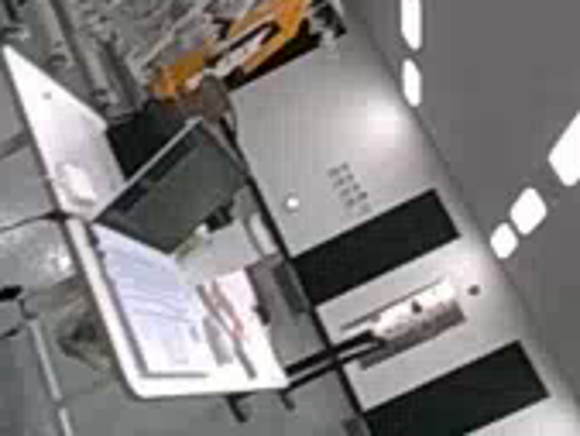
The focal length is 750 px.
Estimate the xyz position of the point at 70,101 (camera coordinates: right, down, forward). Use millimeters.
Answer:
(-416, -221, 1367)

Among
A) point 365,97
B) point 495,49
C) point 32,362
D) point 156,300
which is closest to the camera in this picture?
point 156,300

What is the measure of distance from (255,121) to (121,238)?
7.819 m

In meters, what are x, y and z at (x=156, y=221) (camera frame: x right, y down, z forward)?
(-0.232, 0.005, 1.274)

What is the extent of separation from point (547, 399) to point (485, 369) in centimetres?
79.6

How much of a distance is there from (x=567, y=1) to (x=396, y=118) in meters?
4.665

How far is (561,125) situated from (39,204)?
12.495 feet

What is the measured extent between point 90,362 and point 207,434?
8.214 feet

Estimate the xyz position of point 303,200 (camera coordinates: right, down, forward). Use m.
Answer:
(0.142, -0.221, 8.996)

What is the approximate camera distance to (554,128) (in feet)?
18.195

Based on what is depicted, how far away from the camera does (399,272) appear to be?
29.850 ft

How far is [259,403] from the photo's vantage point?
5244mm

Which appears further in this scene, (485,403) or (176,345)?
(485,403)

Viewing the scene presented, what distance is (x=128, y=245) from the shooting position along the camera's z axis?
122.4 centimetres

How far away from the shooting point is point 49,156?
43.25 inches

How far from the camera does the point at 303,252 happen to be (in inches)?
357.33

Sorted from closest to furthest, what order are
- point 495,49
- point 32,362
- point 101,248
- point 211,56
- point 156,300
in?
point 101,248
point 156,300
point 32,362
point 495,49
point 211,56

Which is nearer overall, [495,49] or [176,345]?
[176,345]

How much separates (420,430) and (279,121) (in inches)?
162.16

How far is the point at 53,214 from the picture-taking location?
1.030 meters

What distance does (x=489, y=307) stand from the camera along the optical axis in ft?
30.064

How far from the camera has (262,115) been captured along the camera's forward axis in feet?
29.263

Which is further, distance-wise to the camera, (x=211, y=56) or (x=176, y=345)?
(x=211, y=56)
